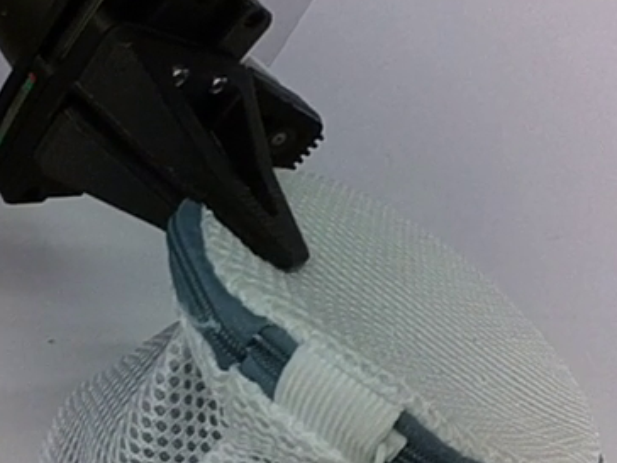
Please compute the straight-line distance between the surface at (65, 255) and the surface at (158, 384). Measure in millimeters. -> 376 mm
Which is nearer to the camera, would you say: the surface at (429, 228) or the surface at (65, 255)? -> the surface at (65, 255)
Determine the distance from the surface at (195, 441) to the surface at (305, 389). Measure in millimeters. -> 41 mm
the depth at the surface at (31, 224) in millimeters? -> 478 mm
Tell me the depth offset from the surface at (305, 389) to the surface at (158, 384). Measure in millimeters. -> 31 mm
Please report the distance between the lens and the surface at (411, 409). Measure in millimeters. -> 109 mm
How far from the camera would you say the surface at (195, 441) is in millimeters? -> 133 mm
